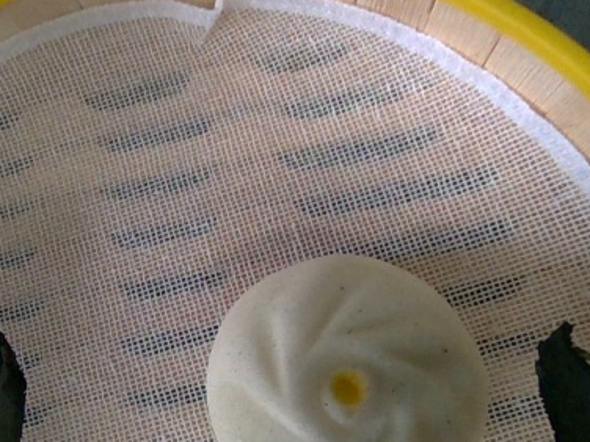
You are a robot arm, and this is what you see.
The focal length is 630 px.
1. From where the camera stands, is the bun seen at (349, 397) or the point at (160, 215) closer? Format: JSON
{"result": "bun seen at (349, 397)"}
2. the depth at the point at (151, 398) in cm? Format: JSON
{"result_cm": 15}
3. Which of the point at (185, 376) and the point at (335, 337) is at the greater distance from the camera? Format: JSON
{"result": "point at (185, 376)"}
4. Could you estimate how far the point at (226, 61) is from the camera in cm? Format: JSON
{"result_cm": 17}
5. Does the point at (374, 372) lie beyond 20 cm of the camera? Format: JSON
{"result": false}
6. Find the distance between the point at (193, 215) and the camera. Give it in cm. Format: JSON
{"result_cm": 16}
7. distance from the point at (226, 61) to the bun seen at (349, 397) in cm? Format: JSON
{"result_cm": 10}
